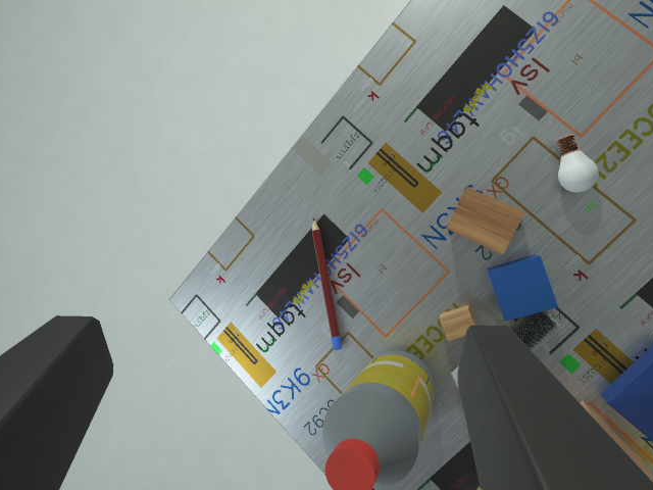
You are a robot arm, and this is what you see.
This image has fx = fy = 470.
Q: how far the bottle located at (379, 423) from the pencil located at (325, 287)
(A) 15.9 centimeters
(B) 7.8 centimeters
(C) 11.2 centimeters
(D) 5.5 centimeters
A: A
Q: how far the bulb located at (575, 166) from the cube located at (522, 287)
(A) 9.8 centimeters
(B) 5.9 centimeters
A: A
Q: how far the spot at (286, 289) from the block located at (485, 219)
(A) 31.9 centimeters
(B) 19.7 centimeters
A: B
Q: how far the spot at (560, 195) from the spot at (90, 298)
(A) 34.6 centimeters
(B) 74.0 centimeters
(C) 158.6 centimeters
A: C
